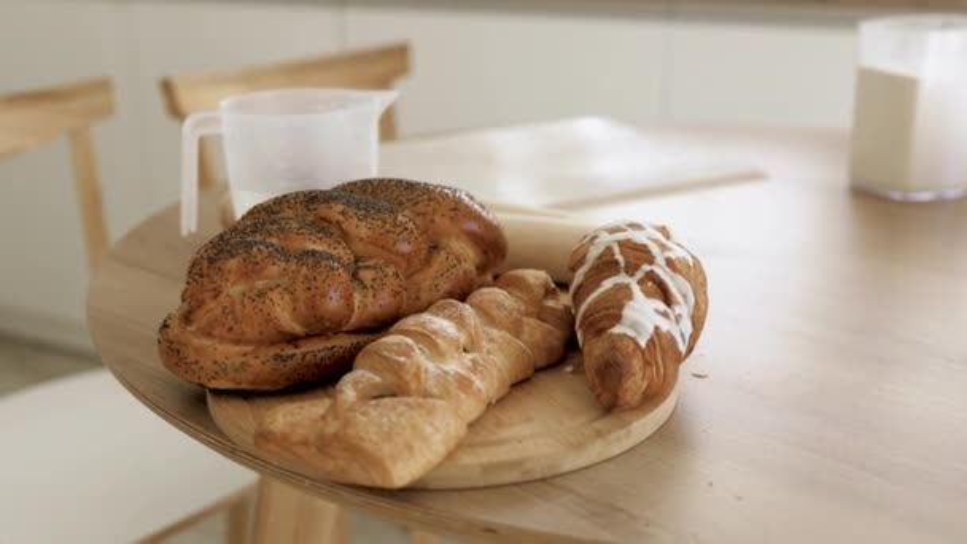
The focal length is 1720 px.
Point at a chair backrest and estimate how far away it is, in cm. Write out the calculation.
Location: (288, 75)
Opposite edges: (167, 107), (409, 62)
Span in the image = √((409 − 167)² + (107 − 62)²) = 246 px
Actual span ≈ 33.3 cm
Depth = focal length × actual span / span in the image = 1720 × 33.3 / 246 = 232.8 cm
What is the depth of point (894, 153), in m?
1.727
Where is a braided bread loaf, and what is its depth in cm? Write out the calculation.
Location: (323, 279)
Opposite edges: (161, 345), (489, 212)
Span in the image = √((489 − 161)² + (345 − 212)²) = 354 px
Actual span ≈ 24.5 cm
Depth = focal length × actual span / span in the image = 1720 × 24.5 / 354 = 119.0 cm
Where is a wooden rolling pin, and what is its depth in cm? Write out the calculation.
Location: (543, 240)
Opposite edges: (508, 237), (576, 244)
Span in the image = √((576 − 508)² + (244 − 237)²) = 68 px
Actual span ≈ 5.5 cm
Depth = focal length × actual span / span in the image = 1720 × 5.5 / 68 = 139.1 cm
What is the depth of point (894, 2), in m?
2.606
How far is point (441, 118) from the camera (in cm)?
318.9
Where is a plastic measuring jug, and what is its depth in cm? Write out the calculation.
Location: (285, 143)
Opposite edges: (182, 169), (398, 94)
Span in the image = √((398 − 182)² + (169 − 94)²) = 229 px
Actual span ≈ 18.9 cm
Depth = focal length × actual span / span in the image = 1720 × 18.9 / 229 = 142.0 cm
